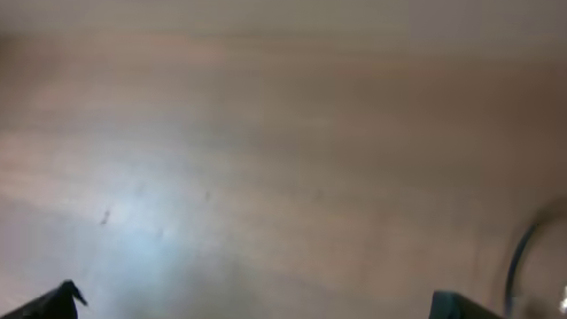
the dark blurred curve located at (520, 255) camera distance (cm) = 40.5
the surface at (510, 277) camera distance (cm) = 39.4
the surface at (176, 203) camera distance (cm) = 51.3
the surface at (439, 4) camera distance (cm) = 53.6
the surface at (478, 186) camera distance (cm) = 45.6
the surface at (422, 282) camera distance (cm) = 40.4
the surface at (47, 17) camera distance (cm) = 77.9
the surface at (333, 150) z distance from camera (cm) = 51.9
